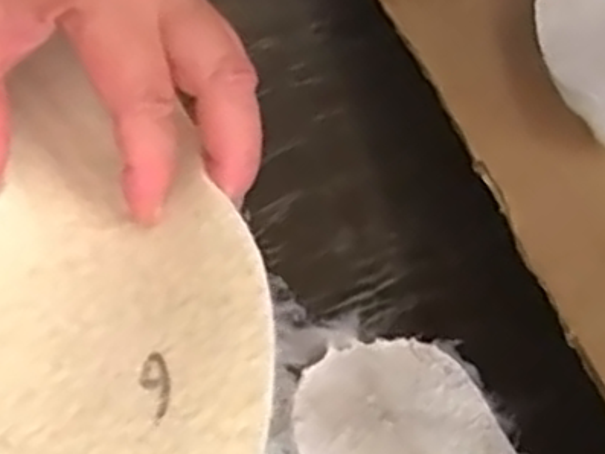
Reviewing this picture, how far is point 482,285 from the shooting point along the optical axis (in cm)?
37.4

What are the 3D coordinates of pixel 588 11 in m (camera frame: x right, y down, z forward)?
(0.119, -0.090, 0.390)

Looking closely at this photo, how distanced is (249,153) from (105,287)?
62 mm

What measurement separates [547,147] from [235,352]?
138 mm

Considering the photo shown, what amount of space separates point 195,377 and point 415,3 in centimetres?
22.0

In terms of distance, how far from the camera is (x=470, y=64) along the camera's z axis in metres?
0.40

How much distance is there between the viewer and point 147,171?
319mm

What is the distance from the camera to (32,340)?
1.009ft

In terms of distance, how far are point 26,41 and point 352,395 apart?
0.15 meters

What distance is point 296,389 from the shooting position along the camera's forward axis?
32.3cm

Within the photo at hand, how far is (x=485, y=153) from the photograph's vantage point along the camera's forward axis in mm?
355

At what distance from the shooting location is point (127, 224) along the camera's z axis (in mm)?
338

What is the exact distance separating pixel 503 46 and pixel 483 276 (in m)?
0.10

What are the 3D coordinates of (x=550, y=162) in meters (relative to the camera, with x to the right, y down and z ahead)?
(0.091, -0.024, 0.348)

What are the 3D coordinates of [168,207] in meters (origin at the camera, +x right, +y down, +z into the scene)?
(-0.041, -0.006, 0.332)

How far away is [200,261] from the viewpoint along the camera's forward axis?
32.3 cm

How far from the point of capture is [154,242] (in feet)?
1.09
